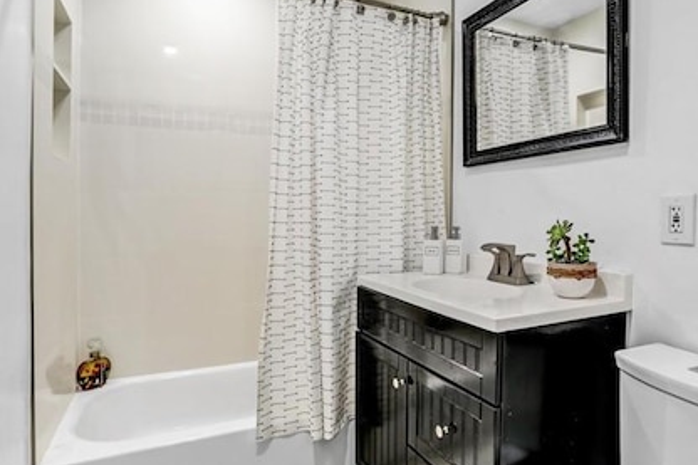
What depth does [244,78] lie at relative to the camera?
2374mm

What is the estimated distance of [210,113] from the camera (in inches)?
91.2

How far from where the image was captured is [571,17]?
136 centimetres

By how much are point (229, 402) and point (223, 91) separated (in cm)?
161

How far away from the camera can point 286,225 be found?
5.70ft

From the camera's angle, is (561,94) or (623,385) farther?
(561,94)

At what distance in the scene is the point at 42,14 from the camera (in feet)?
5.00

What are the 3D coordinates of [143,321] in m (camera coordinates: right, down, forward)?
(-1.00, 0.43, 2.25)

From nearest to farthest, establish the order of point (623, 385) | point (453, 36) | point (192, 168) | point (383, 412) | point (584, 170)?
point (623, 385) < point (584, 170) < point (383, 412) < point (453, 36) < point (192, 168)

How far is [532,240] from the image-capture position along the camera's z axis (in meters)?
1.56

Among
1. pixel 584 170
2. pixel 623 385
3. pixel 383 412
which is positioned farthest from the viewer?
pixel 383 412

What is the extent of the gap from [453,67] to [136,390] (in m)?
2.10

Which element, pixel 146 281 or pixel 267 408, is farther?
pixel 146 281

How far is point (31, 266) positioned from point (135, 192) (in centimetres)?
86

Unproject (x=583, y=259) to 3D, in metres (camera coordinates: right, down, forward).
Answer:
(0.68, 0.08, 1.25)

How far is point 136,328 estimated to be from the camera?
7.34 feet

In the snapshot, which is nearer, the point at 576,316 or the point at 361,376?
the point at 576,316

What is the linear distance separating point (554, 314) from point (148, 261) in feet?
6.25

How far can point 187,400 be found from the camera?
2.27 m

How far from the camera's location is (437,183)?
1.99 meters

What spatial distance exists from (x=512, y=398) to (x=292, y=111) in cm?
128

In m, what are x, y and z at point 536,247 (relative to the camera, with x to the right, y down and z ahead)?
(0.68, 0.05, 1.55)

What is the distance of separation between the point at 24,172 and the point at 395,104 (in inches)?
52.5
